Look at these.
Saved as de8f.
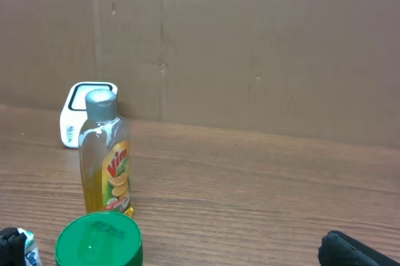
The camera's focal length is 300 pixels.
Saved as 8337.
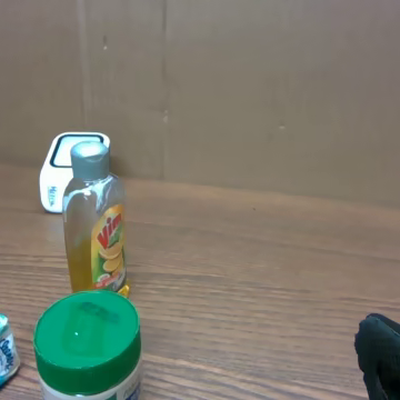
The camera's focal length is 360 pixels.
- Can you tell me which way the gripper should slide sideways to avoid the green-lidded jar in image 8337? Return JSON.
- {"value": "right"}
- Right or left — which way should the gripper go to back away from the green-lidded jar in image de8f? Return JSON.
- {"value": "right"}
